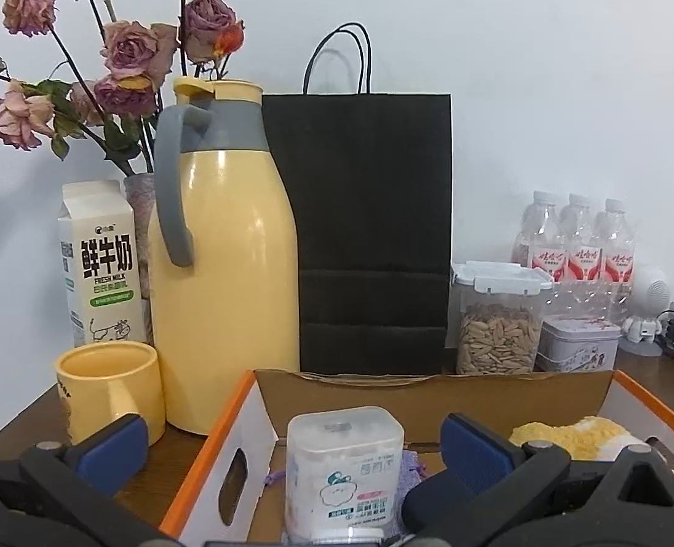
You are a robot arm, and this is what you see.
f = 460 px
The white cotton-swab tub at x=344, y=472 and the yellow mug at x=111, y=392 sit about 20 cm from each other.
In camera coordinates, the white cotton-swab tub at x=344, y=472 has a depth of 23 cm.
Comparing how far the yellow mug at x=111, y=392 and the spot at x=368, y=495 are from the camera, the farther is the yellow mug at x=111, y=392.
